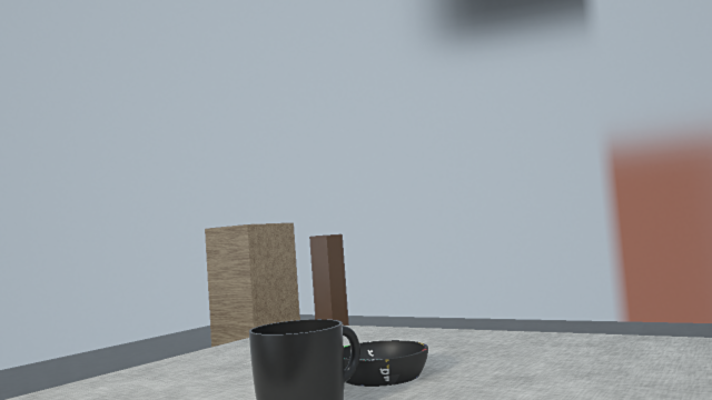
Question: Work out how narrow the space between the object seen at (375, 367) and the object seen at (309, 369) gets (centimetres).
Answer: 0.9

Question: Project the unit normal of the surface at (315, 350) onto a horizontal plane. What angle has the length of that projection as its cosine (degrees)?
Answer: 1

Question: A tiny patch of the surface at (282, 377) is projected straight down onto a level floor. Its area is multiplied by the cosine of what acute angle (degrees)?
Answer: 87

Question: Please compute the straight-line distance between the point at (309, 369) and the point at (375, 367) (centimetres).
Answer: 12.2

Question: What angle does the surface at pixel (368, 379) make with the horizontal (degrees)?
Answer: 61

